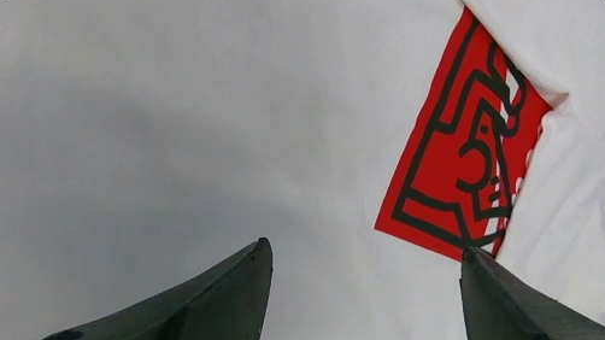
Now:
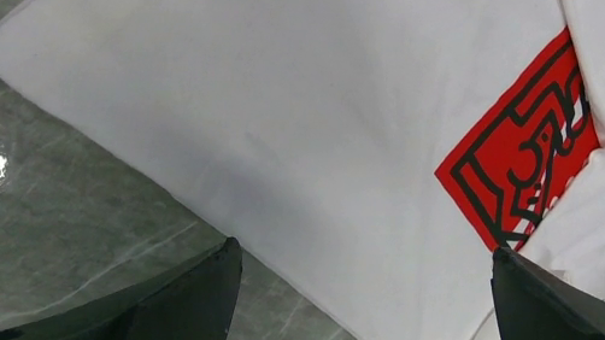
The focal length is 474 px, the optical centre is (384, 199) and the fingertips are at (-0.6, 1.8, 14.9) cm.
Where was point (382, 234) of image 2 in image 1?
[343, 312]
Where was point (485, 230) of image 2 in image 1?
[453, 249]
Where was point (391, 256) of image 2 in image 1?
[361, 325]
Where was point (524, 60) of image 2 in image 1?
[431, 67]
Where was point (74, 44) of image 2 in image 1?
out of view
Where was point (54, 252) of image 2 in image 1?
out of view
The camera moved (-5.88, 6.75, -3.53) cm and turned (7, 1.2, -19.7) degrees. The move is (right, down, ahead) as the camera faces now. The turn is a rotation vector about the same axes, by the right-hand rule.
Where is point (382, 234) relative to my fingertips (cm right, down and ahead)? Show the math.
Same point in image 1: (343, 312)
Lens distortion: small
With the camera's turn undone = (343, 312) rotated by (-7, -1.2, 19.7) degrees = (284, 351)
Shift in y = 351 − 234 = 117 px
Pixels from centre = 351 − 199 = 152 px
Depth = (focal length × move down − pixels from centre × move ahead) ÷ shift = (474 × 6.75 − 152 × (-3.53)) ÷ 117 = (3199.5 − (-536.56)) ÷ 117 = 3736.06 ÷ 117 = 31.9 cm
Right of the camera = (x − centre x) × depth ÷ focal length = (382 − 384) × 31.9 ÷ 474 = -0.1 cm
Down from the camera = (y − centre y) × depth ÷ focal length = (234 − 199) × 31.9 ÷ 474 = 2.4 cm
Offset = (right, down, depth) − fingertips = (-0.1, 2.4, 31.9) − (-0.6, 1.8, 14.9) = (0.5, 0.6, 17.0) cm
Between the fingers? no
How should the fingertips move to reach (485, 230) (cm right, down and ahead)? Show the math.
Same point in image 1: (453, 249)
Lens distortion: small
With the camera's turn undone = (453, 249) rotated by (-7, -1.2, 19.7) degrees = (413, 327)
Shift in y = 327 − 230 = 97 px
Pixels from centre = 327 − 199 = 128 px
Depth = (focal length × move down − pixels from centre × move ahead) ÷ shift = (474 × 6.75 − 128 × (-3.53)) ÷ 97 = (3199.5 − (-451.84)) ÷ 97 = 3651.34 ÷ 97 = 37.6 cm
Right of the camera = (x − centre x) × depth ÷ focal length = (485 − 384) × 37.6 ÷ 474 = 8.0 cm
Down from the camera = (y − centre y) × depth ÷ focal length = (230 − 199) × 37.6 ÷ 474 = 2.5 cm
Offset = (right, down, depth) − fingertips = (8.0, 2.5, 37.6) − (-0.6, 1.8, 14.9) = (8.6, 0.7, 22.7) cm
Between the fingers? no
